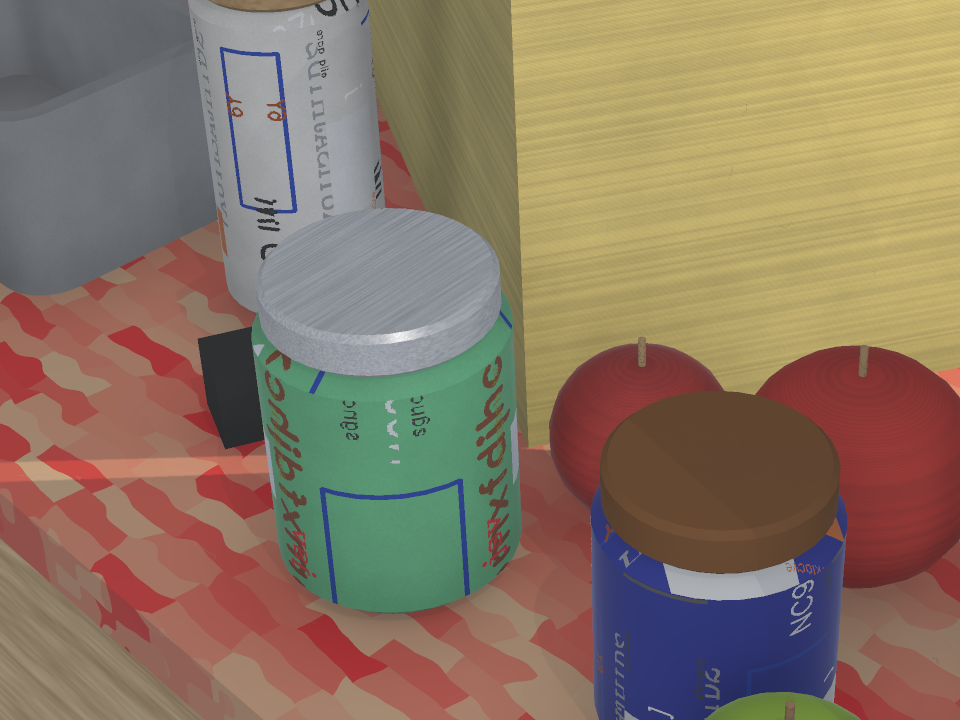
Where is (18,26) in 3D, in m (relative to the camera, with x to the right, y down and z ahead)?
(-0.212, -0.153, 0.960)

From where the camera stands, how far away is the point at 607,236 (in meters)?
0.690

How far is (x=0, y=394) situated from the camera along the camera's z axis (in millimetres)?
773

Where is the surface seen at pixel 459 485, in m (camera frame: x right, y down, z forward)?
(-0.006, 0.038, 0.637)

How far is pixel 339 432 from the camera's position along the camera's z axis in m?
0.619

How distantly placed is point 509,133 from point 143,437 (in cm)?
18.1

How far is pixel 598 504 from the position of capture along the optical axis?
1.917ft

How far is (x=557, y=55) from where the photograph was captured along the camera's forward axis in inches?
25.49

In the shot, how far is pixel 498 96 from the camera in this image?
2.220 ft

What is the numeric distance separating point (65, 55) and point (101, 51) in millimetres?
34

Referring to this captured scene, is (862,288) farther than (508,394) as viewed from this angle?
Yes

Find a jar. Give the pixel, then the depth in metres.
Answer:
(715, 557), 0.549 metres

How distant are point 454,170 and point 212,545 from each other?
0.577ft

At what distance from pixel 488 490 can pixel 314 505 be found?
54 mm

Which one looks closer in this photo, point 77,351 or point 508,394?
point 508,394

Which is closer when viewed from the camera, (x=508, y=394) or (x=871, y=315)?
(x=508, y=394)

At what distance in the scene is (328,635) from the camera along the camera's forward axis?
0.659 metres

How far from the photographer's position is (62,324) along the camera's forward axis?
0.809 meters
